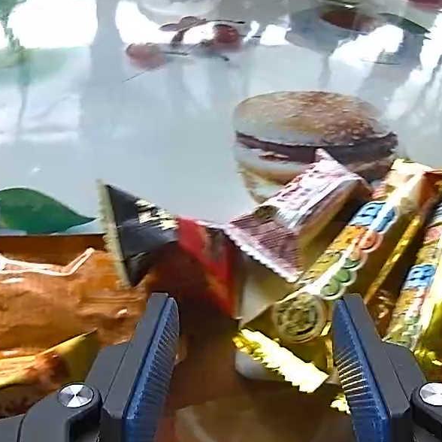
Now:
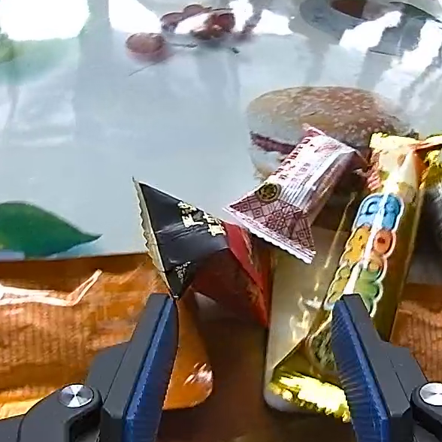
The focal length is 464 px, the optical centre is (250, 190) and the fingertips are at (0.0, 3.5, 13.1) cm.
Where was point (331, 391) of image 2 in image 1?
[309, 370]
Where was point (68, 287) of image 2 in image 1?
[63, 261]
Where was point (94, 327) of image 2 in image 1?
[84, 296]
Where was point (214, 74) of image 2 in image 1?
[205, 80]
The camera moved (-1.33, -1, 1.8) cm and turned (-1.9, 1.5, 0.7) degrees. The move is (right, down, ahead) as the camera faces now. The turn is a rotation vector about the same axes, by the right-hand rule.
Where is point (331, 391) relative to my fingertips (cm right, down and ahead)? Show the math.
Match in image 1: (309, 370)
Lens distortion: too large to triangulate
Estimated depth ≈ 13.0 cm
Right of the camera ≈ 2.4 cm
Down from the camera ≈ 6.1 cm
From the fingertips = (right, down, depth) − fingertips = (2.4, 6.1, 13.0) − (0.0, 3.5, 13.1) = (2.4, 2.6, -0.1) cm
Between the fingers? no
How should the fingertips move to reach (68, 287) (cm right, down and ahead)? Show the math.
Match in image 1: (63, 261)
Lens distortion: noticeable, but triangulation still works here
With the camera's turn undone = (63, 261) rotated by (1.9, -1.5, -0.7) degrees = (50, 248)
Shift in y = 248 − 287 = -39 px
Pixels from centre = 248 − 190 = 58 px
Depth = (focal length × move down − pixels from centre × move ahead) / shift = (464 × (-1) − 58 × 1.8) / (-39) = (-464 − 104.4) / (-39) = -568.4 / (-39) = 14.6 cm
Right of the camera ≈ -6.2 cm
Down from the camera ≈ 3.3 cm
From the fingertips = (right, down, depth) − fingertips = (-6.2, 3.3, 14.6) − (0.0, 3.5, 13.1) = (-6.2, -0.2, 1.5) cm
Between the fingers? no
